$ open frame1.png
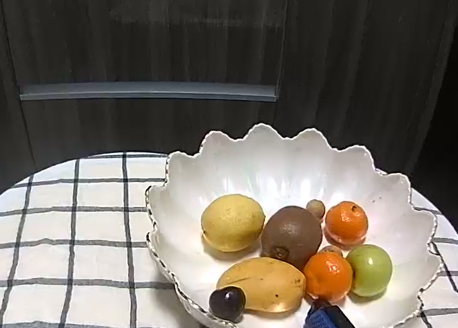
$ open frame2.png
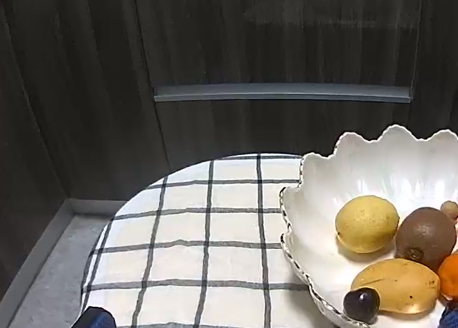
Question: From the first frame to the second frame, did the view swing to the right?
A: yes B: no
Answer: B: no

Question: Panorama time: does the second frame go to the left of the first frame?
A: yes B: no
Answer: A: yes

